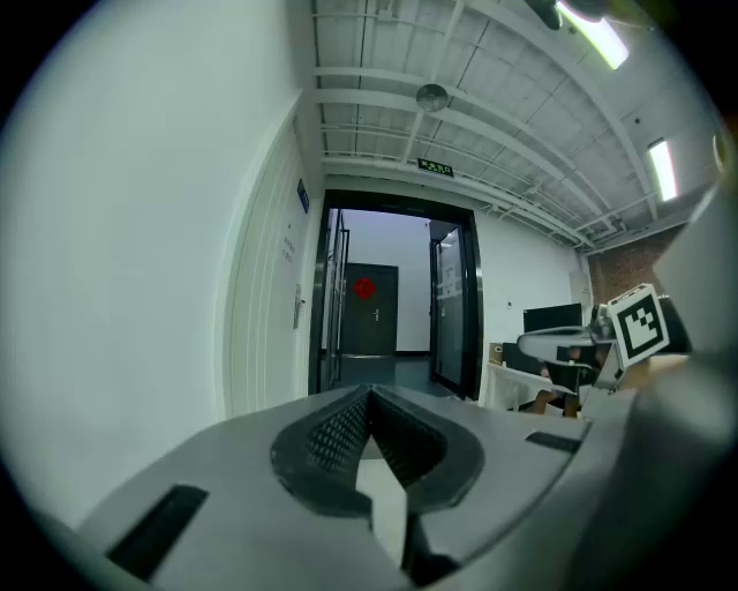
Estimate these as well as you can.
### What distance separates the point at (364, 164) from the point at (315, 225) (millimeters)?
Roughly 801 millimeters.

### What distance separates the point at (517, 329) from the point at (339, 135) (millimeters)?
Roughly 3090 millimeters.

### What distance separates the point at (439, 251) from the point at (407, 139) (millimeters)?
Roughly 1709 millimeters.

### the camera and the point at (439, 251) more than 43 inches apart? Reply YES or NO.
YES

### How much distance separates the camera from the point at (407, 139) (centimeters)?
132.6 centimeters from the camera.

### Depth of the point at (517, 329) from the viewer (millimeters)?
Estimated at 1855 millimeters.

